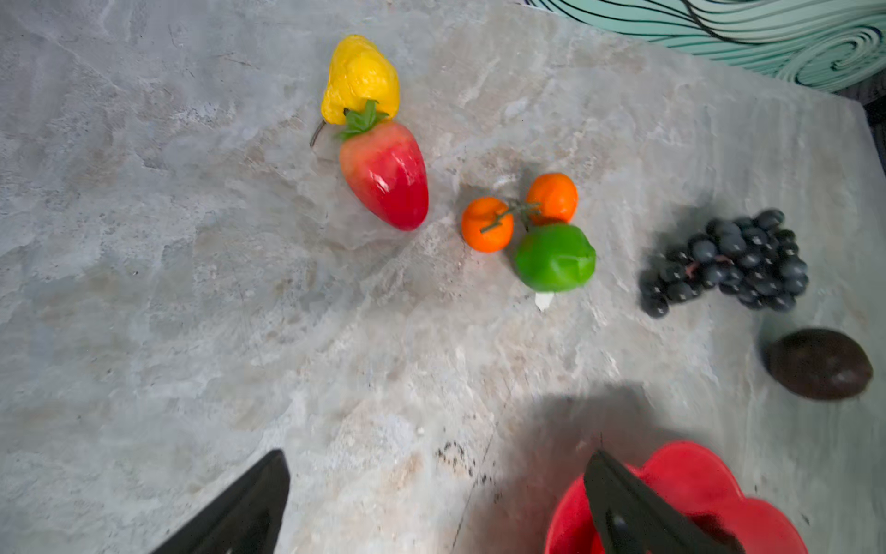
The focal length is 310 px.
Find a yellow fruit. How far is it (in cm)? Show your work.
Location: (359, 76)
Edge pixels: (360, 35), (360, 112)
Span in the image = 112 - 35 = 77 px
Real span ~ 5.2 cm
Depth = focal length * real span / span in the image = 310 * 5.2 / 77 = 20.9 cm
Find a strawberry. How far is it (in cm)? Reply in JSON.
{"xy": [386, 174], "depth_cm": 21.3}
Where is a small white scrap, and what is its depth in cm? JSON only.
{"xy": [543, 300], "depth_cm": 27.0}
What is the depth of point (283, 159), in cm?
24.3
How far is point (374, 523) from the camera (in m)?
0.205
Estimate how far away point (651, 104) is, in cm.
35.6
